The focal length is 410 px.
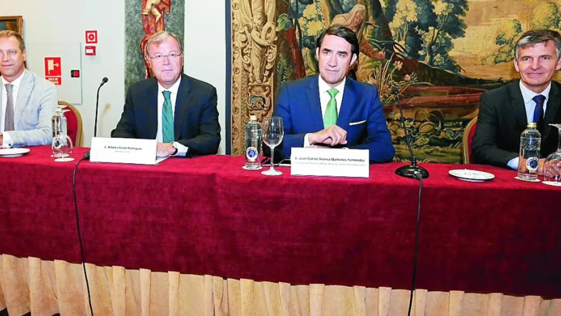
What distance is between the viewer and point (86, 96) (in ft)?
13.0

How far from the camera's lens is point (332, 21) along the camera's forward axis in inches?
132

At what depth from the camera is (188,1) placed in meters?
3.63

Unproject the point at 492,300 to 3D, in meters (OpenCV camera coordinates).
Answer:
(0.79, 0.53, 1.55)

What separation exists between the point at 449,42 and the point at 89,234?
112 inches

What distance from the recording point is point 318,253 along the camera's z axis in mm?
1554

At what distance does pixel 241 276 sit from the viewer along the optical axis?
1.60 meters

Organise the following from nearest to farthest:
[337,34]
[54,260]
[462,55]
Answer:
[54,260] → [337,34] → [462,55]

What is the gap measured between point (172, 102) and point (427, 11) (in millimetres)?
2090

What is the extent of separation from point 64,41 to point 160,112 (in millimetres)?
2158

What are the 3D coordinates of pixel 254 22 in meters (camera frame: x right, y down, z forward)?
(-0.22, -1.13, 3.48)

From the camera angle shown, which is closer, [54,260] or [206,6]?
[54,260]

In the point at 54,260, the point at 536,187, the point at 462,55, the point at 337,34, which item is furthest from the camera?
the point at 462,55

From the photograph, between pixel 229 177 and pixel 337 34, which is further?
pixel 337 34

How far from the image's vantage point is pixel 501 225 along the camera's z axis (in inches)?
57.8

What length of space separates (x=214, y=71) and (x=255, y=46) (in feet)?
1.47

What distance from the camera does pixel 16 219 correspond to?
1738 mm

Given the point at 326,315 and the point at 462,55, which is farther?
the point at 462,55

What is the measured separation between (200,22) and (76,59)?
4.24 feet

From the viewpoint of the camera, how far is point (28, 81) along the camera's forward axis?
8.45ft

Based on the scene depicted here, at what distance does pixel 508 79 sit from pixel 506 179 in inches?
76.7

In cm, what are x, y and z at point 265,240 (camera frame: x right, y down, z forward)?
(-6, 31, 157)

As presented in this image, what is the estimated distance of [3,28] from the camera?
4061 mm
